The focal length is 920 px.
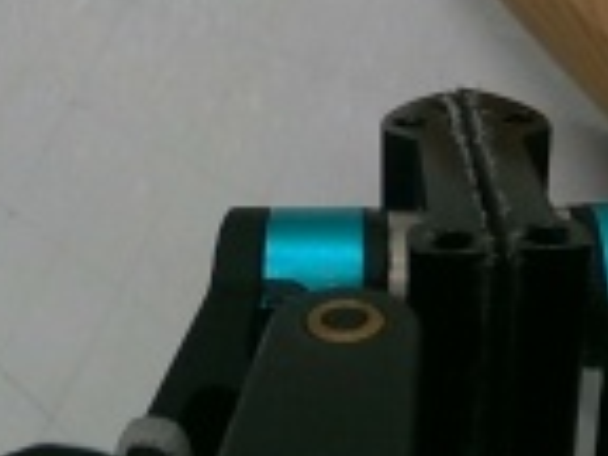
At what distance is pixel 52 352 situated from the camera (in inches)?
6.51

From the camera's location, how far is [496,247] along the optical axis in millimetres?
76

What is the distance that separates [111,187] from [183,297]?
1.19 inches

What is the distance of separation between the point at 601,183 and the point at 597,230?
0.04 metres

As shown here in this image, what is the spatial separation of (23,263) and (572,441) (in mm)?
125

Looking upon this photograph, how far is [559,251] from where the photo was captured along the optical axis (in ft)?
0.23

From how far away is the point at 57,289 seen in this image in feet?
0.56

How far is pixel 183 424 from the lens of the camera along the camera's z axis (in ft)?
0.24

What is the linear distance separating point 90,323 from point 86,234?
0.056ft

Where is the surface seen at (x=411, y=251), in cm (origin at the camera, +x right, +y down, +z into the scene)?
(0.9, 0.2, 7.5)

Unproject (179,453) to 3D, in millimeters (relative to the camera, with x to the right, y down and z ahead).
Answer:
(-9, 16, 70)

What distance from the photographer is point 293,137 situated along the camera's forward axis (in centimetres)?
14.8

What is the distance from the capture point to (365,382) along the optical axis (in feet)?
0.21

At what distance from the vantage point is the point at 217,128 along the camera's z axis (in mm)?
158

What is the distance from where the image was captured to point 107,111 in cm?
17.7

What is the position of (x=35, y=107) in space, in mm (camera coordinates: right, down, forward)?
(-55, -25, 191)

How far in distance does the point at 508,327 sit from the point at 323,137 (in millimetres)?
74
